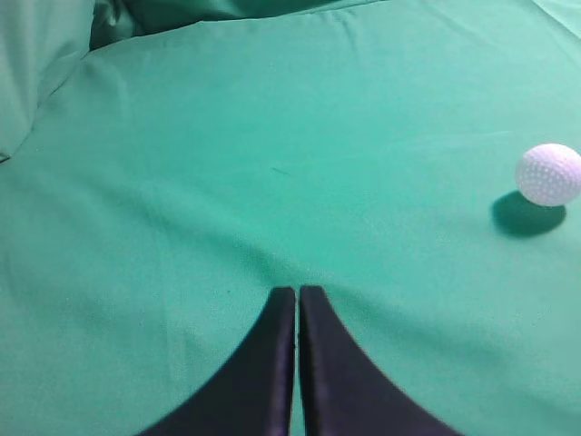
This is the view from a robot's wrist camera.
The gripper needs to line up with the ball; what side-to-side move does that take?
Options: left 6.3 in | right 6.3 in
right 6.3 in
How much does the wrist need to advance for the fingertips to be even with the ball?
Options: 3.2 in | 6.8 in
6.8 in
